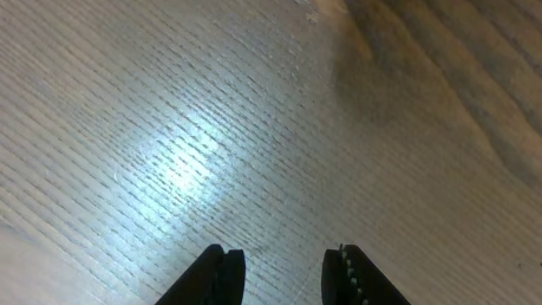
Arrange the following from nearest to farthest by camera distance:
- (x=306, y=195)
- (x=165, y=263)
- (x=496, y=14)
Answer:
(x=496, y=14), (x=306, y=195), (x=165, y=263)

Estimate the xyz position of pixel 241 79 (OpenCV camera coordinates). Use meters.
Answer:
(-0.013, -0.033, 0.175)

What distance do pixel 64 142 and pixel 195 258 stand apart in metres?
0.09

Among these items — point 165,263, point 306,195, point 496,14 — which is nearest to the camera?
point 496,14

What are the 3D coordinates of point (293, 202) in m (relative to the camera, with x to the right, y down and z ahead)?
(0.011, 0.025, 0.192)

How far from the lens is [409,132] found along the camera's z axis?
0.17 meters

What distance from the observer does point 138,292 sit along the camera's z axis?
21.8cm

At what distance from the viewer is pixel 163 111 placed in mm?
184

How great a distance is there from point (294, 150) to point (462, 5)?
9.6 cm

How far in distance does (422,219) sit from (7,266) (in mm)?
226

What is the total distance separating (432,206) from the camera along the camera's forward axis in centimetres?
18.5

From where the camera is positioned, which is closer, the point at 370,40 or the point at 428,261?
the point at 370,40

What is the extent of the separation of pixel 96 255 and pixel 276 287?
0.10m

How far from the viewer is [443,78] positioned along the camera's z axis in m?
0.17

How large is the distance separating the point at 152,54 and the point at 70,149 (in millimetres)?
66

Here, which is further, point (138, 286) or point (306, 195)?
point (138, 286)

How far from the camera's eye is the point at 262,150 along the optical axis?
0.18 m

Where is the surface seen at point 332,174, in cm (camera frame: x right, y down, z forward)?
(3.0, 1.0, 18.5)

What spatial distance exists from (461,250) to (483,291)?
0.03 meters

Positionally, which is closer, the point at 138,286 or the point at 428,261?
the point at 428,261

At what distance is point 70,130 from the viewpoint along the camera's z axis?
191 millimetres

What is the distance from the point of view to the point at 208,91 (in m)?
0.18

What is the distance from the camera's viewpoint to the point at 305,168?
185 mm
